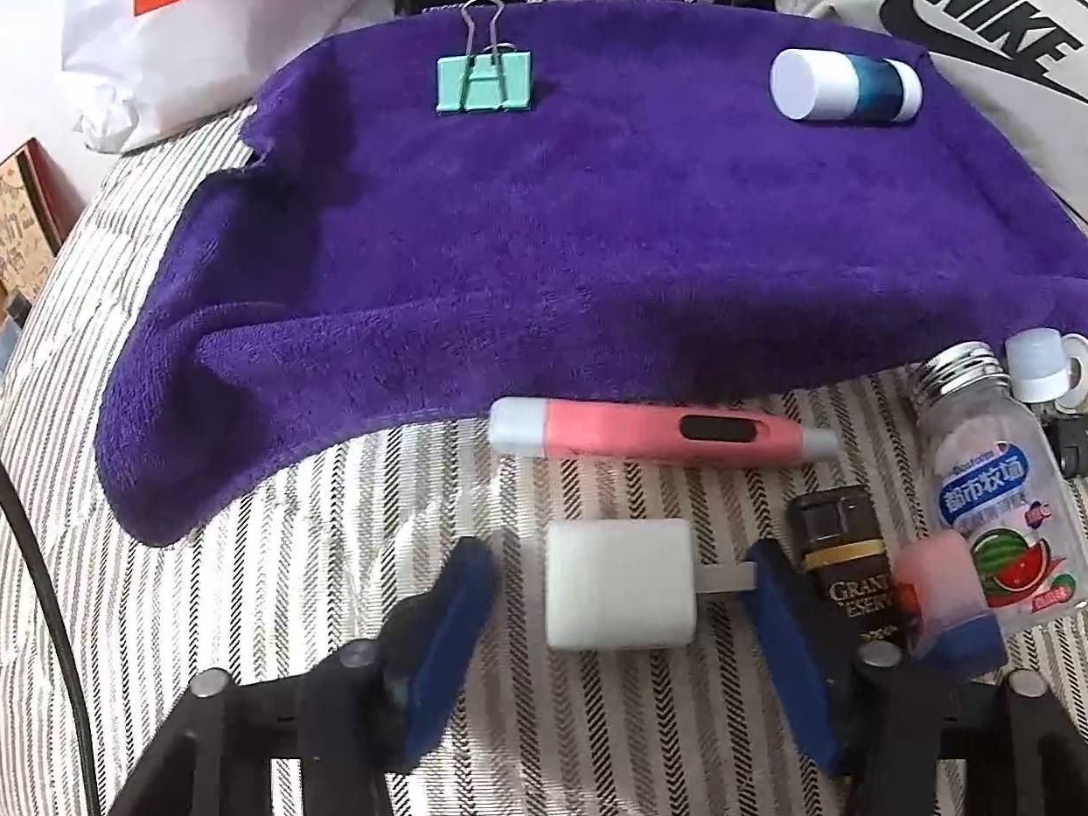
The white charger block at (618, 579) is approximately 0.029 m in width.
The pink pen at (526, 425) is approximately 0.013 m in width.
Between the pink pen at (526, 425) and the purple towel at (643, 236), the nearer to the camera turns out to be the pink pen.
